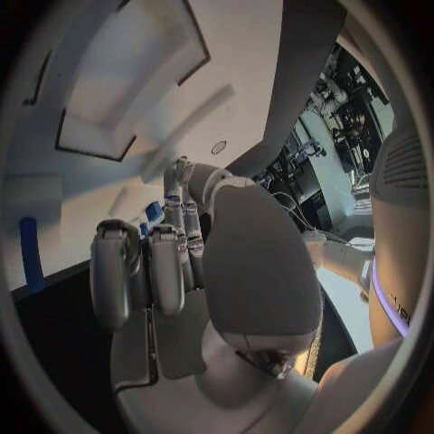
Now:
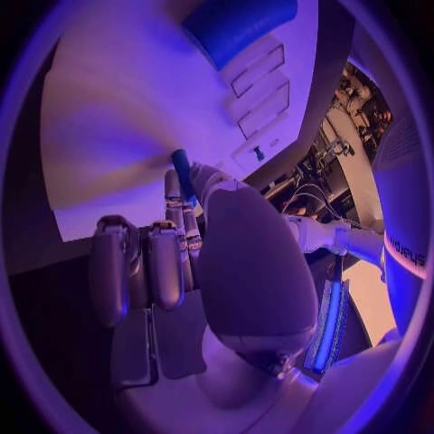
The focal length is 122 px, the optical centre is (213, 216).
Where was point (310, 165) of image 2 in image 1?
[281, 166]
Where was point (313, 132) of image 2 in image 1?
[284, 133]
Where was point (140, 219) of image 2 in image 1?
[60, 262]
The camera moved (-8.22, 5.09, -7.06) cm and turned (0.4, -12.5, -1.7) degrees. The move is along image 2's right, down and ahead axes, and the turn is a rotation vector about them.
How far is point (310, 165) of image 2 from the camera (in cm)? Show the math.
In image 1: (281, 166)
Lens distortion: too large to triangulate
Estimated depth: about 55.5 cm
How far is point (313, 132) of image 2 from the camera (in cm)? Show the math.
In image 1: (284, 133)
Lens distortion: too large to triangulate
Estimated depth: about 27.8 cm
